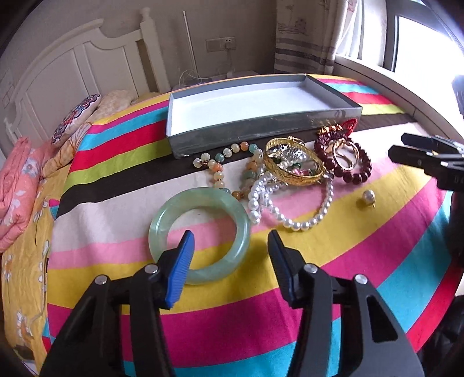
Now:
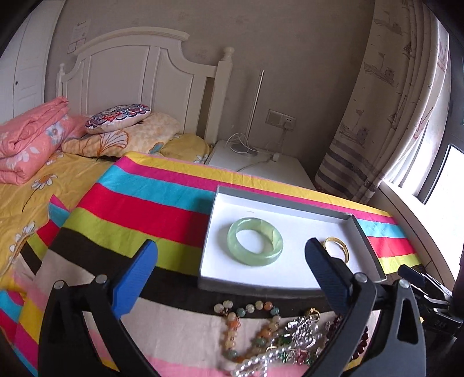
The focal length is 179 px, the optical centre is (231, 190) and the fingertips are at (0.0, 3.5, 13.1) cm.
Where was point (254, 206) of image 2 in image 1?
[210, 96]
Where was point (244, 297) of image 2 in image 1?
[219, 148]
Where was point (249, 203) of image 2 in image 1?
[204, 95]
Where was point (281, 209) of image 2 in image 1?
[234, 89]
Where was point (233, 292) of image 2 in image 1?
[208, 147]
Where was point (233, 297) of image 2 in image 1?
[209, 151]
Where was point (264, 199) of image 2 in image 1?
[215, 86]
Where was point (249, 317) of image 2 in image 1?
[230, 161]
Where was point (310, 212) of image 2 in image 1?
[263, 83]
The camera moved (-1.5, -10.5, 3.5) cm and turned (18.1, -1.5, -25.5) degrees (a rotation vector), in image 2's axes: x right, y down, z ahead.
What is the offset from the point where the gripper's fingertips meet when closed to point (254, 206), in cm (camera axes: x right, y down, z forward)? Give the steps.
Same point in image 1: (210, 96)
Lens distortion: too large to triangulate
Depth ≈ 31.1 cm
Right of the camera = (x − centre x) × depth ÷ focal length = (254 − 231) × 31.1 ÷ 179 = 4.0 cm
Down from the camera = (y − centre y) × depth ÷ focal length = (206 − 190) × 31.1 ÷ 179 = 2.8 cm
Offset = (right, down, depth) − fingertips = (4.0, 2.8, 31.1) − (0.0, 3.5, 13.1) = (4.0, -0.7, 18.0) cm
Is that point where the fingertips would close? no
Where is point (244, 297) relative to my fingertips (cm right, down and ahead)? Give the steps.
Same point in image 1: (219, 148)
Lens distortion: too large to triangulate
Depth ≈ 17.6 cm
Right of the camera ≈ 1.5 cm
Down from the camera ≈ 12.1 cm
Offset = (right, down, depth) − fingertips = (1.5, 12.1, 17.6) − (0.0, 3.5, 13.1) = (1.5, 8.6, 4.5) cm
Is that point where the fingertips would close? no
